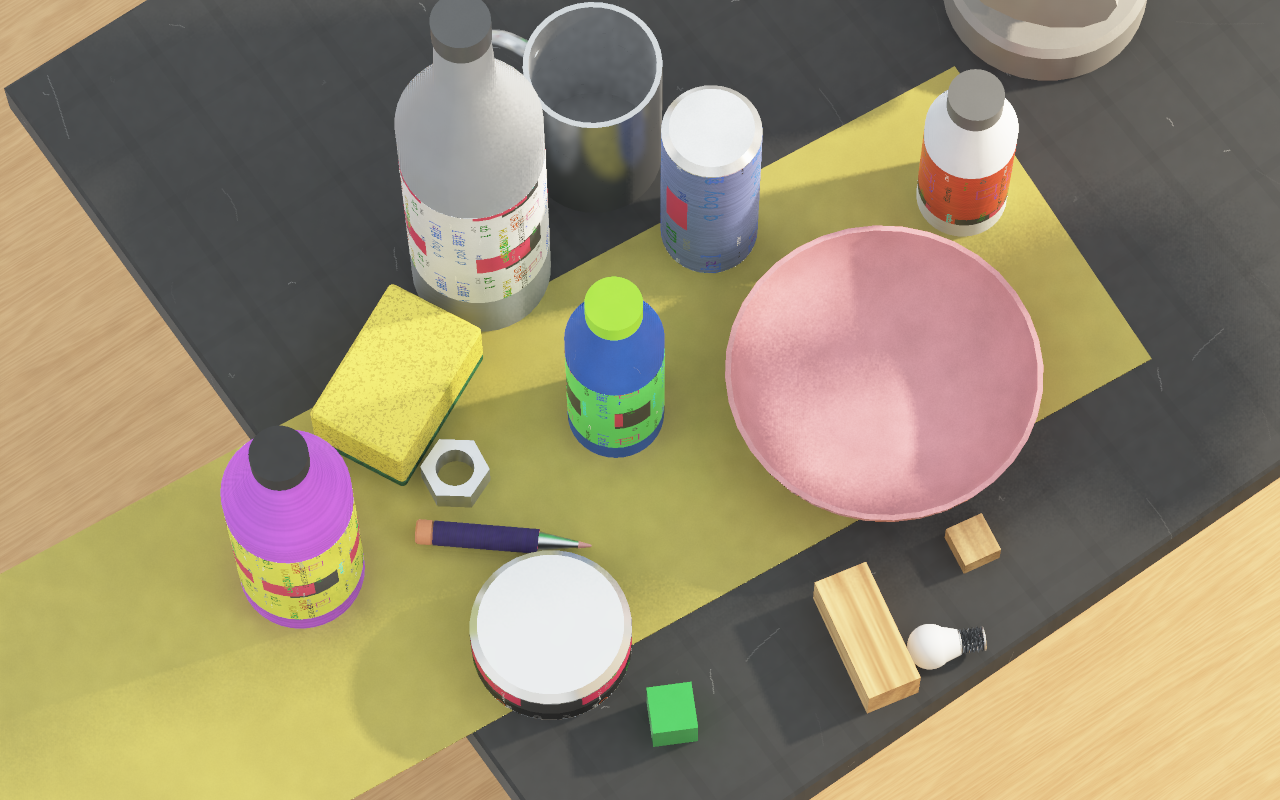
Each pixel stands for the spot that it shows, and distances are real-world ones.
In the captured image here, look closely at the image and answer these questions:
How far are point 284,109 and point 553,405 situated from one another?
0.763ft

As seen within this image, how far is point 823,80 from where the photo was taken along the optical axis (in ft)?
8.446

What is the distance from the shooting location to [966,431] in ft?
8.163

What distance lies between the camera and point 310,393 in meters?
2.505

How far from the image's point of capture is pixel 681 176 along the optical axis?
242.0cm

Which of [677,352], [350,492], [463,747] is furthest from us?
[463,747]

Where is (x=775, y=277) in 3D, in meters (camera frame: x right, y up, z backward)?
(0.073, 0.066, -2.487)

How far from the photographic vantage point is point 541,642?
241.4 centimetres

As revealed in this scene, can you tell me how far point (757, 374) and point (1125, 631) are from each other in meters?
0.763

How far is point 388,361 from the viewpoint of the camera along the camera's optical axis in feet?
8.099

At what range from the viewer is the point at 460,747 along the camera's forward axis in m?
3.152

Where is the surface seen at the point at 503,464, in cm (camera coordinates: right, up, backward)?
(-7.3, -3.5, -248.9)

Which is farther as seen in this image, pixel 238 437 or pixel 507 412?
pixel 238 437

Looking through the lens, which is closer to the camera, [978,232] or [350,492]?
[350,492]

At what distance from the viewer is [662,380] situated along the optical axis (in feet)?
7.995

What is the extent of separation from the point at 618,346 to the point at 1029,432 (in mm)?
234

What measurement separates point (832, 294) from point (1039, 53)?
0.588ft
